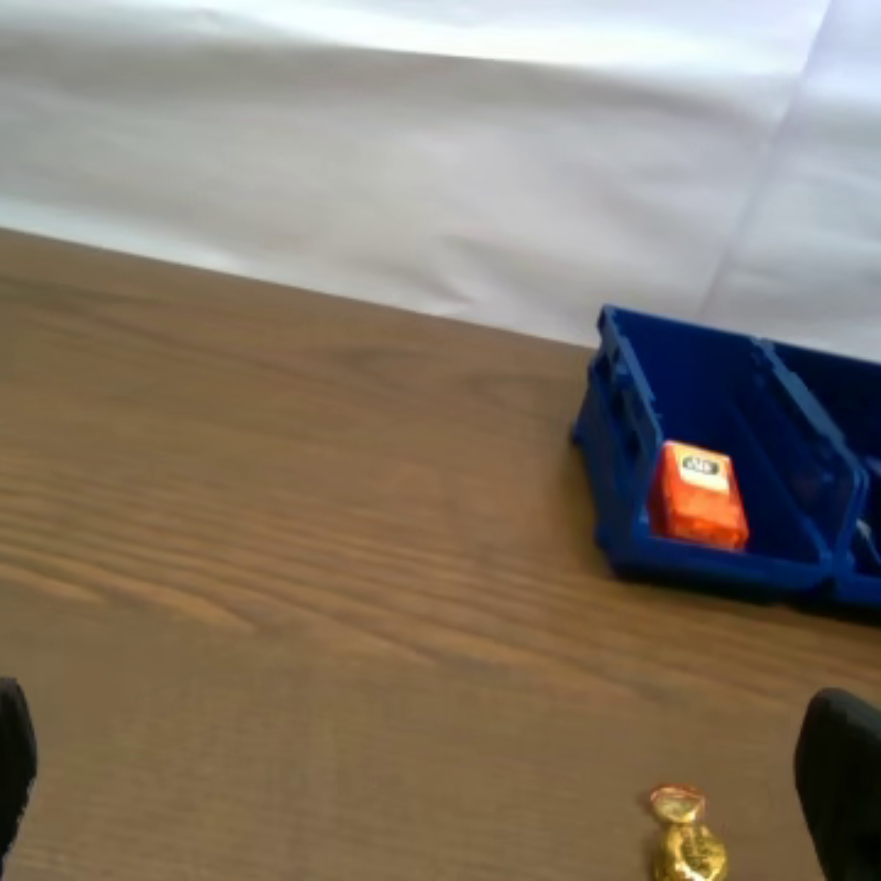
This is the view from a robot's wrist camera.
Q: For alignment with the gold candy at pixel <688, 835>, what lateral step should the arm take, in centimetres? Round it.
A: 9 centimetres right
Q: How much more must the gripper move forward for its fingers to be level with the gold candy at pixel <688, 835>, in centimetres? Round it.
A: ~11 centimetres
